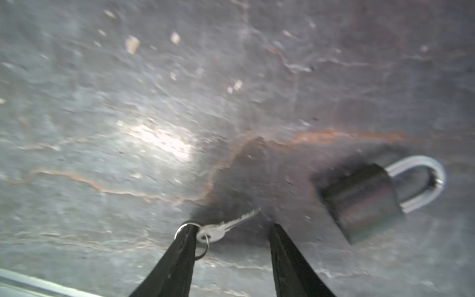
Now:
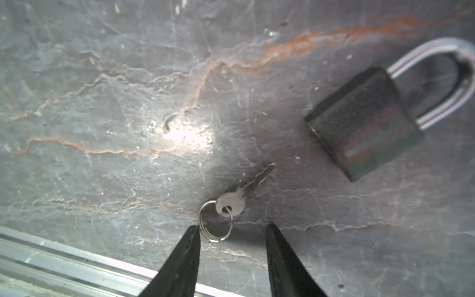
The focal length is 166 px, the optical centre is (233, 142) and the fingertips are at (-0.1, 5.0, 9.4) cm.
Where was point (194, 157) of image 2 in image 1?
[217, 207]
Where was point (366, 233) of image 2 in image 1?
[352, 280]
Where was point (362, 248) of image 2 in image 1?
[347, 292]
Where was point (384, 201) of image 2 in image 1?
[368, 256]
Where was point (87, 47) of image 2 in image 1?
[133, 100]
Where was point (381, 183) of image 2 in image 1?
[368, 242]
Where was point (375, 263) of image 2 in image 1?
out of view
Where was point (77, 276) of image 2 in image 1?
out of view
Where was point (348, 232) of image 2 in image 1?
[338, 279]
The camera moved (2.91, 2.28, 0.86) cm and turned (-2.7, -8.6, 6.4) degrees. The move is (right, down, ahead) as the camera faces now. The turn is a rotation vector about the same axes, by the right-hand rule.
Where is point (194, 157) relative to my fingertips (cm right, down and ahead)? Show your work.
Same point in image 1: (217, 207)
Lens distortion: small
With the camera's turn undone = (217, 207) rotated by (2.7, 8.6, -6.4) degrees = (249, 198)
Shift in x = 249 - 194 = 55 px
Pixels from centre = 249 - 233 = 16 px
Depth = (focal length · move right - pixels from centre · move ahead) / shift = (166 · 2.91 - 16 · 0.86) / 55 = (483.06 - 13.76) / 55 = 469.3 / 55 = 8.5 cm
Right of the camera = (x - centre x) · depth / focal length = (194 - 233) · 8.5 / 166 = -2.0 cm
Down from the camera = (y - centre y) · depth / focal length = (157 - 142) · 8.5 / 166 = 0.8 cm
Offset = (right, down, depth) - fingertips = (-2.0, 0.8, 8.5) - (-0.1, 5.0, 9.4) = (-1.9, -4.2, -0.9) cm
Between the fingers? no
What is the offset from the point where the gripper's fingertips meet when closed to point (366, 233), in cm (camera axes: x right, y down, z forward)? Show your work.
Same point in image 1: (352, 280)
Lens distortion: small
With the camera's turn undone = (352, 280) rotated by (2.7, 8.6, -6.4) degrees = (405, 268)
Shift in x = 405 - 366 = 39 px
Pixels from centre = 405 - 233 = 172 px
Depth = (focal length · move right - pixels from centre · move ahead) / shift = (166 · 2.91 - 172 · 0.86) / 39 = (483.06 - 147.92) / 39 = 335.14 / 39 = 8.6 cm
Right of the camera ≈ 6.9 cm
Down from the camera ≈ 4.4 cm
Offset = (right, down, depth) - fingertips = (6.9, 4.4, 8.6) - (-0.1, 5.0, 9.4) = (7.0, -0.6, -0.8) cm
Between the fingers? no
